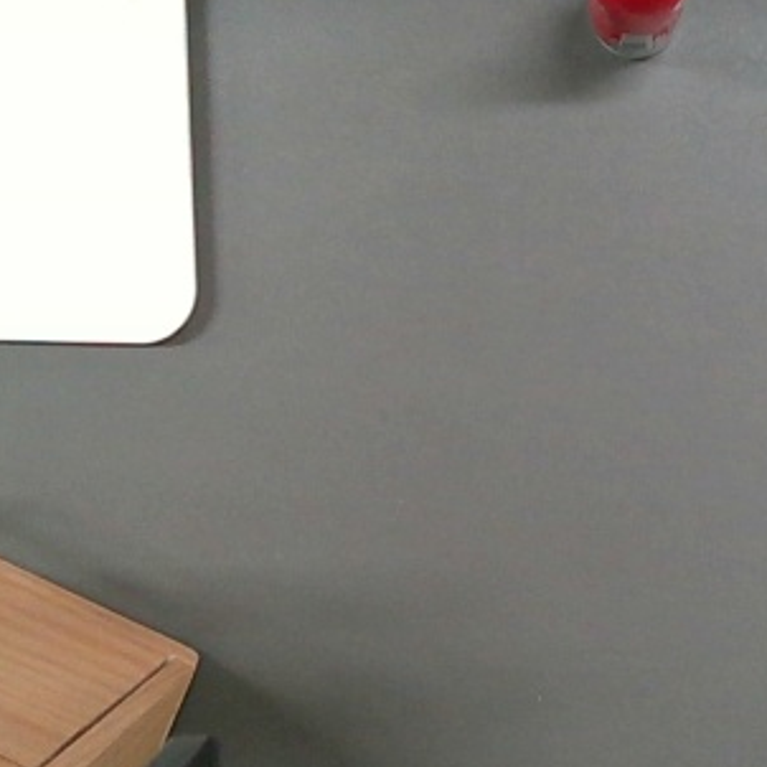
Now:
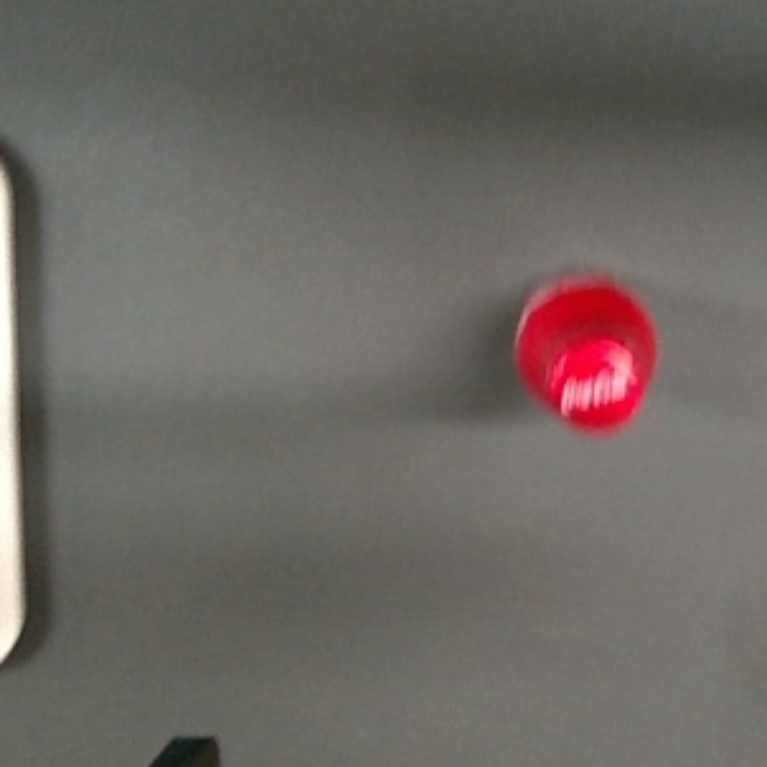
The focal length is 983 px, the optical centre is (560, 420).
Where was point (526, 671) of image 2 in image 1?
[607, 318]
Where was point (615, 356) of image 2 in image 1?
out of view
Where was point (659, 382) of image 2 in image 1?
[703, 58]
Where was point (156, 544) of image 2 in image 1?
[300, 224]
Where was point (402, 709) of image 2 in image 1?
[505, 357]
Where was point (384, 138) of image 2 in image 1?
out of view
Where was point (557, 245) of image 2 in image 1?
out of view
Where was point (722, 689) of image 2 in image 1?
out of view
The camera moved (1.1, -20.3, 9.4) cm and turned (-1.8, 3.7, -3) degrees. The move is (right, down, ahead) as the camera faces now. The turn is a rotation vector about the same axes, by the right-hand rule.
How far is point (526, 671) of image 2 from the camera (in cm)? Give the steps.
In image 1: (607, 318)
Lens distortion: small
Corrected for the turn = (607, 318) rotated by (1.8, -3.7, 3) degrees = (550, 288)
Disparity in y = 288 − 671 = -383 px
Pixels from centre = 288 − 420 = -132 px
Depth = (focal length × move down − pixels from centre × move ahead) / disparity = (983 × (-20.3) − (-132) × 9.4) / (-383) = (-19954.9 − (-1240.8)) / (-383) = -18714.1 / (-383) = 48.9 cm
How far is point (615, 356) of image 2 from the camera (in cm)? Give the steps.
In image 1: out of view, so can't triangulate
Depth ≈ 28.2 cm
